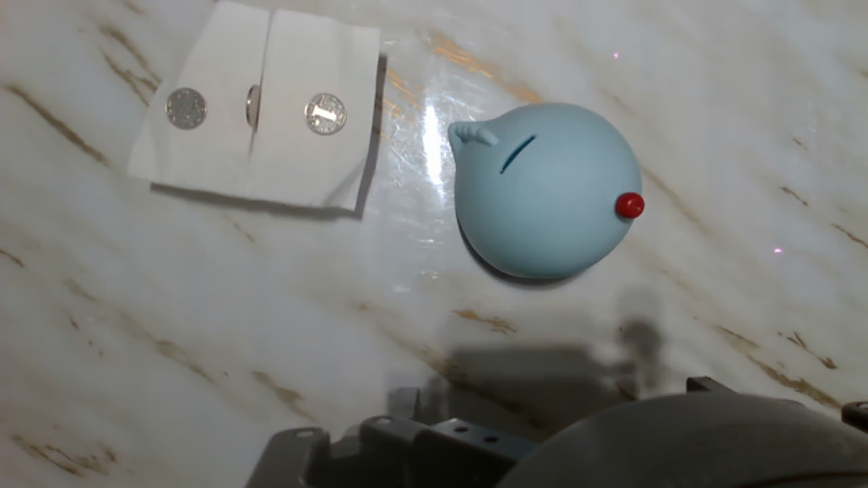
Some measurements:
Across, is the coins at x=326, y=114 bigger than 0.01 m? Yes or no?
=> yes
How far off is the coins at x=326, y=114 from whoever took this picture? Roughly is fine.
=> I'd say 38 cm.
